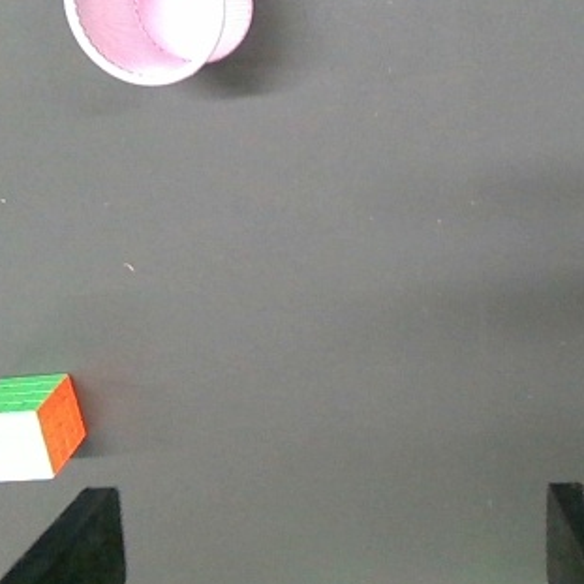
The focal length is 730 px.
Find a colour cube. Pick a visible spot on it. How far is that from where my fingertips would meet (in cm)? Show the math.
Where the fingertips would meet: pixel (337, 532), depth ≈ 16.4 cm
Colour cube: pixel (23, 425), depth ≈ 54.9 cm
Ahead = object depth - fingertip depth = 54.9 - 16.4 = 38.5 cm
Right of the fingertips ≈ -26.2 cm
Down from the fingertips ≈ 6.5 cm
Straight-line distance = √(ahead² + right² + down²) = √(38.5² + (-26.2)² + 6.5²) = 47.0 cm
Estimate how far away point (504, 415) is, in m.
0.590
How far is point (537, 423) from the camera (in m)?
0.591
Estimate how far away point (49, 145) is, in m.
0.533
